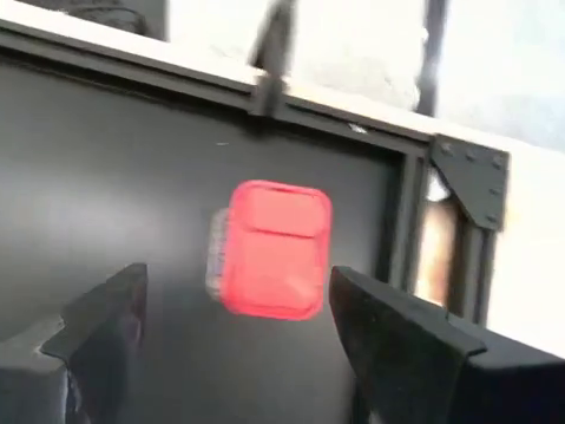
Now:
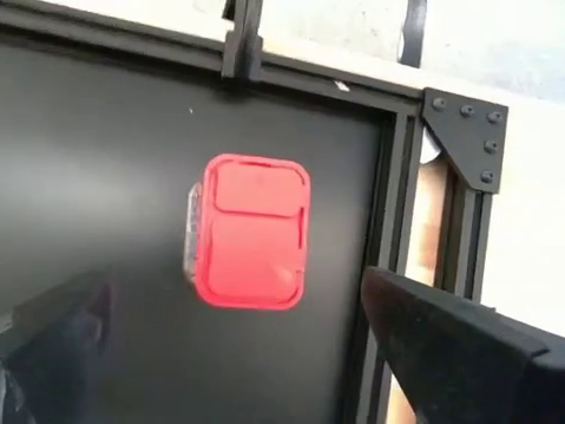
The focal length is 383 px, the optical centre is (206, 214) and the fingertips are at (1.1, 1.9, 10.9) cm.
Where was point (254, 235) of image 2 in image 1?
[278, 252]
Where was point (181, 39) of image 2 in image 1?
[213, 81]
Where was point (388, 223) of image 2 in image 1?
[399, 253]
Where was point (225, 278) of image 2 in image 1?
[250, 289]
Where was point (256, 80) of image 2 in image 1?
[280, 120]
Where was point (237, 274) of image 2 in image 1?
[261, 286]
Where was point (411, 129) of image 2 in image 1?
[420, 169]
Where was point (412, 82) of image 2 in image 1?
[423, 128]
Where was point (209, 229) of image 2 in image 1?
[236, 245]
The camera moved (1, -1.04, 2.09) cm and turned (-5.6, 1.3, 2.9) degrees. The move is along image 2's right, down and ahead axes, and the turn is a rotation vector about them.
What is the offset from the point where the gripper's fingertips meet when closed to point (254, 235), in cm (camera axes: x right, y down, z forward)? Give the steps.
Same point in image 1: (278, 252)
Lens distortion: small
With the camera's turn undone = (278, 252) rotated by (5.6, -1.3, -2.9) degrees = (270, 211)
Shift in y = 211 - 235 = -24 px
Pixels from centre = 211 - 214 = -3 px
Depth = (focal length × move down - pixels from centre × move ahead) / shift = (383 × (-1.04) - (-3) × 2.09) / (-24) = (-398.32 - (-6.27)) / (-24) = -392.05 / (-24) = 16.3 cm
Right of the camera = (x - centre x) × depth / focal length = (254 - 206) × 16.3 / 383 = 2.0 cm
Down from the camera = (y - centre y) × depth / focal length = (235 - 214) × 16.3 / 383 = 0.9 cm
Offset = (right, down, depth) - fingertips = (2.0, 0.9, 16.3) - (1.1, 1.9, 10.9) = (0.9, -1.0, 5.4) cm
Between the fingers? no
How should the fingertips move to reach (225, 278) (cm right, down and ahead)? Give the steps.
Same point in image 1: (250, 289)
Lens distortion: small
With the camera's turn undone = (250, 289) rotated by (5.6, -1.3, -2.9) degrees = (243, 249)
Shift in y = 249 - 278 = -29 px
Pixels from centre = 249 - 214 = 35 px
Depth = (focal length × move down - pixels from centre × move ahead) / shift = (383 × (-1.04) - 35 × 2.09) / (-29) = (-398.32 - 73.15) / (-29) = -471.47 / (-29) = 16.3 cm
Right of the camera = (x - centre x) × depth / focal length = (225 - 206) × 16.3 / 383 = 0.8 cm
Down from the camera = (y - centre y) × depth / focal length = (278 - 214) × 16.3 / 383 = 2.7 cm
Offset = (right, down, depth) - fingertips = (0.8, 2.7, 16.3) - (1.1, 1.9, 10.9) = (-0.3, 0.8, 5.4) cm
Between the fingers? no
